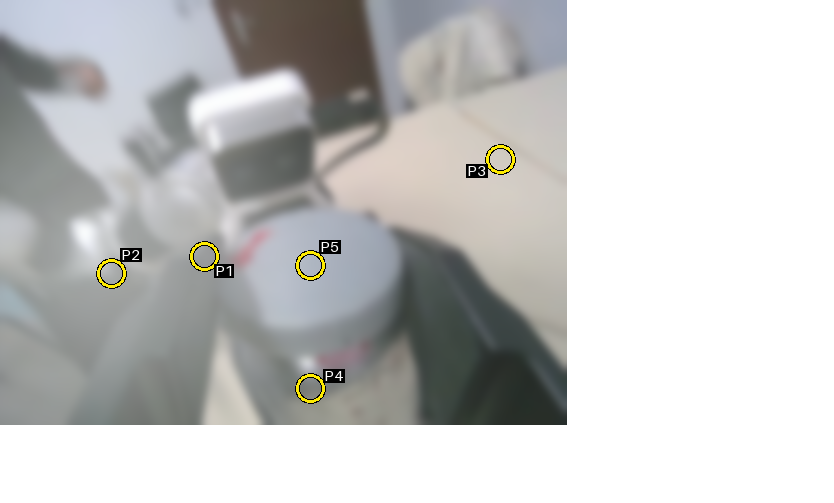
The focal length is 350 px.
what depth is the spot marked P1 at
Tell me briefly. Around 8.0cm.
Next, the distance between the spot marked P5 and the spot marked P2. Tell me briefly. About 25.5cm apart.
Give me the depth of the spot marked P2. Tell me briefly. That's 29.0cm.
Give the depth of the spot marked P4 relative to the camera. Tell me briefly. Somewhere near 8.1cm.
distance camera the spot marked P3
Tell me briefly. That's 41.6cm.
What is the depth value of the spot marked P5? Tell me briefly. About 8.4cm.
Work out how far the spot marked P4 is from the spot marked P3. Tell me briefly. Close to 43.7cm.
